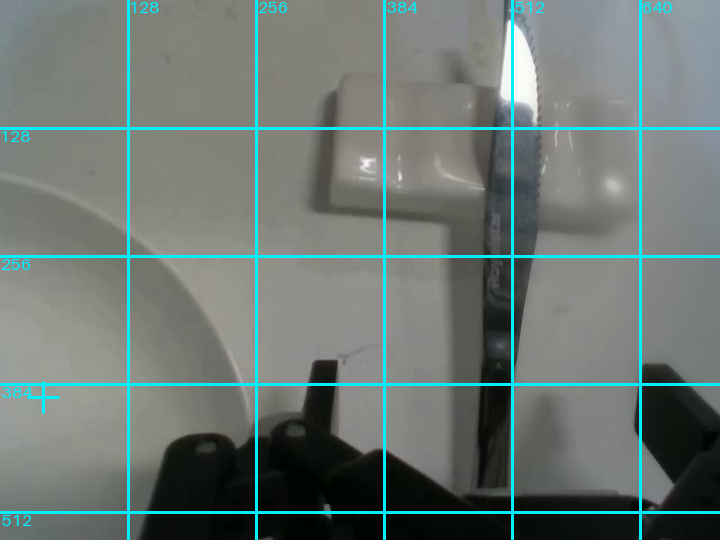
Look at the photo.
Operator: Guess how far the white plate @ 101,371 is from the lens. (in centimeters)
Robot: 21 cm
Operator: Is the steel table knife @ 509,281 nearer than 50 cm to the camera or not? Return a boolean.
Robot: true
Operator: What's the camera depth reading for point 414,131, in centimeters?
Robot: 23 cm
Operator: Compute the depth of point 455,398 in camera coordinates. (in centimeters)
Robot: 23 cm
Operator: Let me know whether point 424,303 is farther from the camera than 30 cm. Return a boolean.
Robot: false
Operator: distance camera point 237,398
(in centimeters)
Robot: 20 cm
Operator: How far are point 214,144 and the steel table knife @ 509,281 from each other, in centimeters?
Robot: 11 cm
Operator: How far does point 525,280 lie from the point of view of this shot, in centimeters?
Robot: 23 cm
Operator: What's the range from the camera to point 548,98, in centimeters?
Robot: 24 cm
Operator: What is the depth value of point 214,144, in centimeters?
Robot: 24 cm
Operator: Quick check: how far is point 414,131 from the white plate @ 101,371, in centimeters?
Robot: 13 cm
